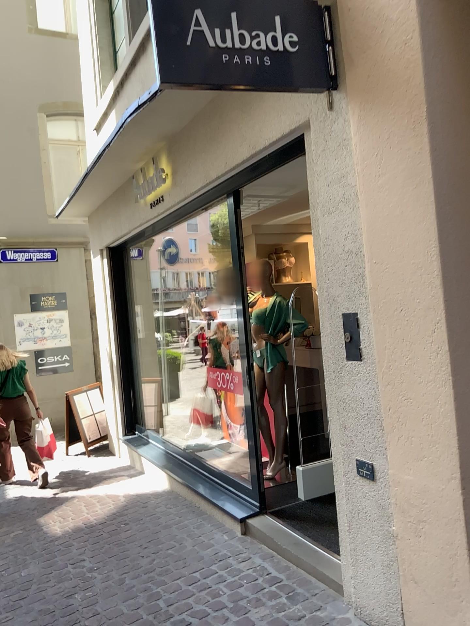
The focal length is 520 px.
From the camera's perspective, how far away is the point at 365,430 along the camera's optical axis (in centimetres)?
221

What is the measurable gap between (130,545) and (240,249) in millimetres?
2143

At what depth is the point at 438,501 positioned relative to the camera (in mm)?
1852

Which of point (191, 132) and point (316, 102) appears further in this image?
point (191, 132)

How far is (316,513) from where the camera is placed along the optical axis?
11.1ft

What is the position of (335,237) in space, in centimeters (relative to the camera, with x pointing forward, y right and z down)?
(229, 44, -32)

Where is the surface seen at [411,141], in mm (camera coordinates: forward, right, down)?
(1803, 605, -585)

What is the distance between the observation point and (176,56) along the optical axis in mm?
1958

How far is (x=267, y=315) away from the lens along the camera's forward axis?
4102 millimetres

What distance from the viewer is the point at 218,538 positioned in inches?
134

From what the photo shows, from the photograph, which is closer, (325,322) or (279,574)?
(325,322)

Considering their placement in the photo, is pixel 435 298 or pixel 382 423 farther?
pixel 382 423

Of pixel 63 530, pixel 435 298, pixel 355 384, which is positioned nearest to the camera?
pixel 435 298

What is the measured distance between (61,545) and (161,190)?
2.68m

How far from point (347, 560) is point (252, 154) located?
2128 mm

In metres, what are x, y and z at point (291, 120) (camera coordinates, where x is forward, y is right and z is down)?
(2.54, 0.27, -0.93)

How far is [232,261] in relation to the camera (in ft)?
11.9

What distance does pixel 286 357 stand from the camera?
4.16 metres

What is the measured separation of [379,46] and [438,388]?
49.0 inches

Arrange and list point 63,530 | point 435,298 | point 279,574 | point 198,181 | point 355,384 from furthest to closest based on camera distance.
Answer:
point 63,530 → point 198,181 → point 279,574 → point 355,384 → point 435,298

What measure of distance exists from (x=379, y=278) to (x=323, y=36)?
41.4 inches

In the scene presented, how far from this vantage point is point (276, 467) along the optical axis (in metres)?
4.16

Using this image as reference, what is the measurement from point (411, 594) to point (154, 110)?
2883mm
